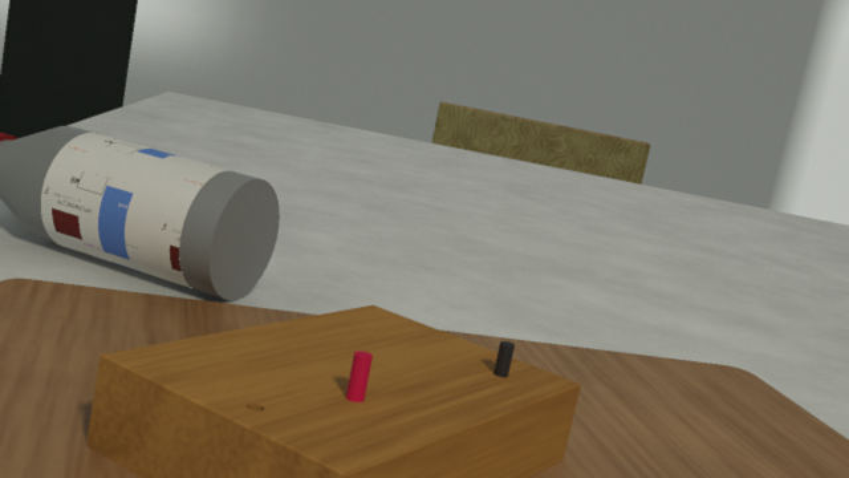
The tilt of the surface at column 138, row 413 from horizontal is 90 deg.
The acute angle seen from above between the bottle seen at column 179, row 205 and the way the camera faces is 69 deg.
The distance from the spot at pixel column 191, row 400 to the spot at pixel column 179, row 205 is 0.184 m.
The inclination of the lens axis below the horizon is 11 deg.
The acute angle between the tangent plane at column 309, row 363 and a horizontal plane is 0 deg.
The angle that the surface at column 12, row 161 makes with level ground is 69 deg.
